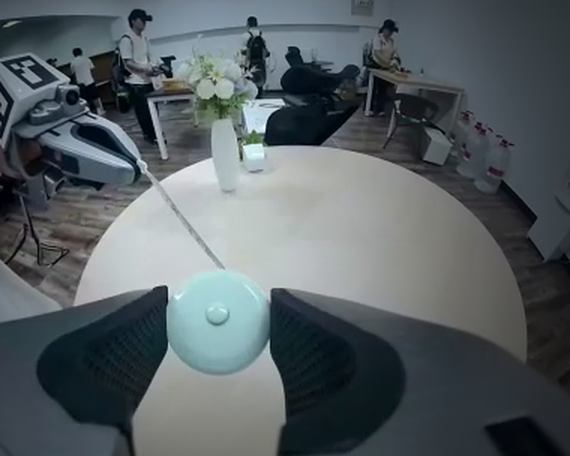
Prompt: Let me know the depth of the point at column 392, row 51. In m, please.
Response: 2.90 metres

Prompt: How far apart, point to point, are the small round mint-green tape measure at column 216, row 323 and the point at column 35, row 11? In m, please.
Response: 4.65 metres

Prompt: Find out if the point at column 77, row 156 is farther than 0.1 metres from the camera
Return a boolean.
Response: true

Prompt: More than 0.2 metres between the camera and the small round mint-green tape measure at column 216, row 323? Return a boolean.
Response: false

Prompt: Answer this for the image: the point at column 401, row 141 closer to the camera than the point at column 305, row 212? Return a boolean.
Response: false

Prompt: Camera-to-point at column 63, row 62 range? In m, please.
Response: 2.76 metres

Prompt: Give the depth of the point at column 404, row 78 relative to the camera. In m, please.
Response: 2.49 metres

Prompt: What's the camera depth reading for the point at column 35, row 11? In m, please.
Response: 1.00 metres

